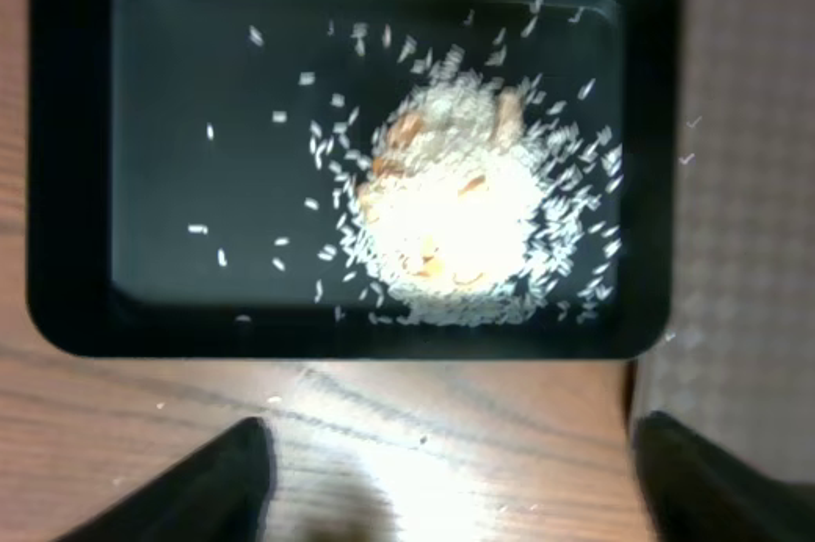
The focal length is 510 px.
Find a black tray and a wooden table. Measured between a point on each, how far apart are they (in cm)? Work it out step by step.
Black tray: at (71, 166), depth ≈ 21.6 cm
Wooden table: at (38, 434), depth ≈ 24.1 cm
Difference across the image ≈ 12.8 cm
Depth difference = 24.1 - 21.6 = 2.5 cm
Total distance = √(difference across the image² + depth difference²) = √(12.8² + 2.5²) = 13.0 cm
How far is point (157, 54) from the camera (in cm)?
23.7
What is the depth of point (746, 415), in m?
0.28
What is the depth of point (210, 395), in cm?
24.9
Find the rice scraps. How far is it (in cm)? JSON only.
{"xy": [453, 213], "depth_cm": 24.0}
